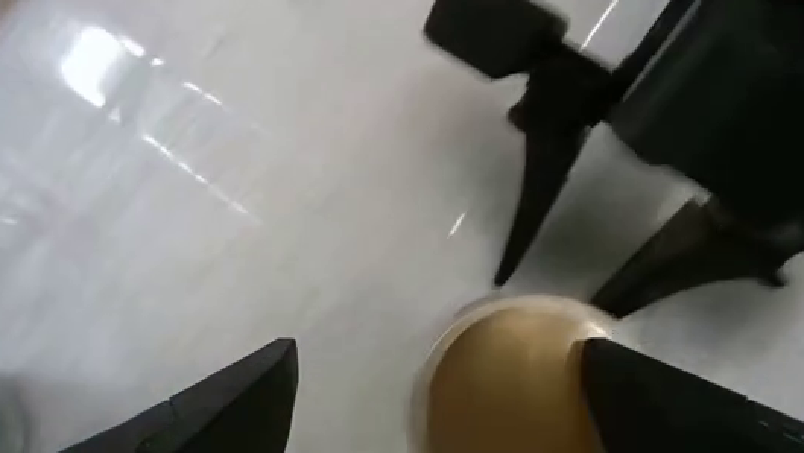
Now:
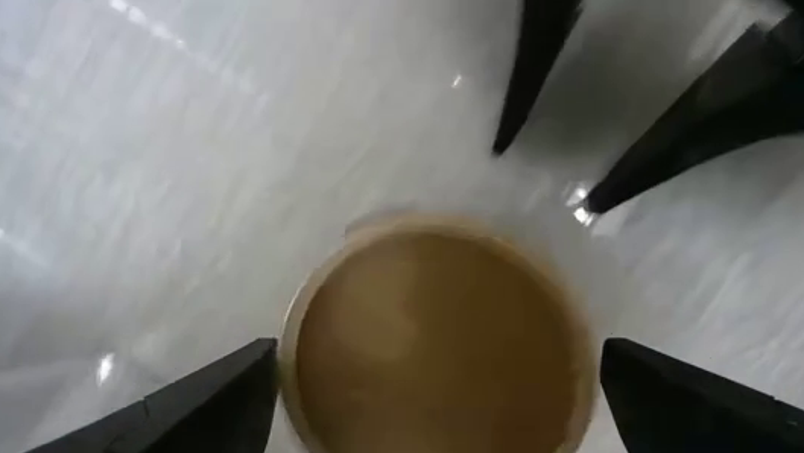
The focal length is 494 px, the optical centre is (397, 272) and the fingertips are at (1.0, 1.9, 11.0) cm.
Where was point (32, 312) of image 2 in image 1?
[93, 408]
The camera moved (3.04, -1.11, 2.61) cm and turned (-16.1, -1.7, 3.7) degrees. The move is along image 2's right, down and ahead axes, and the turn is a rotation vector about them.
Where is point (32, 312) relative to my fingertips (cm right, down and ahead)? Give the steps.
Match in image 1: (93, 408)
Lens distortion: small
Corrected for the turn = (93, 408) rotated by (16.1, 1.7, -3.7) degrees = (129, 283)
Disparity in x = 129 - 32 = 97 px
Pixels from centre = 129 - 397 = -268 px
Depth = (focal length * move right - pixels from centre * move ahead) / disparity = (494 * 3.04 - (-268) * 2.61) / 97 = (1501.76 - (-699.48)) / 97 = 2201.24 / 97 = 22.7 cm
Right of the camera ~ -17.0 cm
Down from the camera ~ 1.9 cm
Offset = (right, down, depth) - fingertips = (-17.0, 1.9, 22.7) - (1.0, 1.9, 11.0) = (-18.0, 0.0, 11.7) cm
If I closed now, would that point be between the fingertips? no
